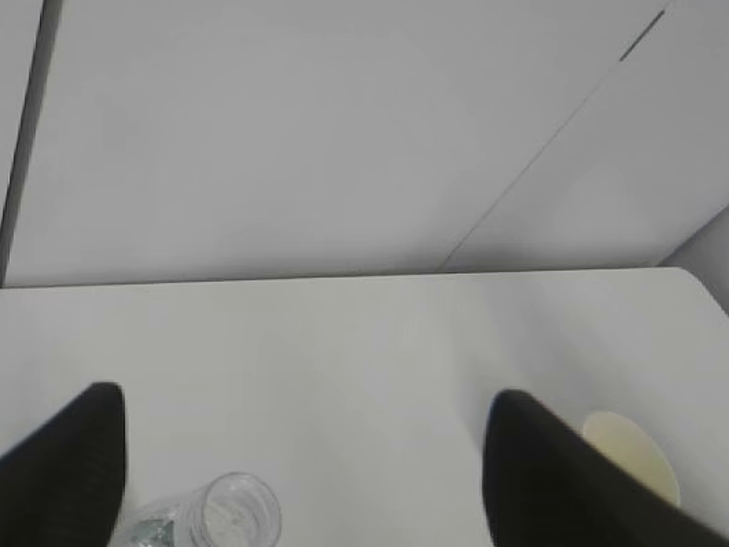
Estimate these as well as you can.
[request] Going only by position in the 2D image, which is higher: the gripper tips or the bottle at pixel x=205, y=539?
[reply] The gripper tips are higher in the 2D image.
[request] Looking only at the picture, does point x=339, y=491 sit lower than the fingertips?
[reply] Yes.
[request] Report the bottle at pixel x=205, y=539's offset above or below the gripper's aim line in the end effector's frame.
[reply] You'd move 95 mm down.
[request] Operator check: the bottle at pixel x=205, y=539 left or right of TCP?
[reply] left
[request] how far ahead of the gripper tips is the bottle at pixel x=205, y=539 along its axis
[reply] It's 67 mm.
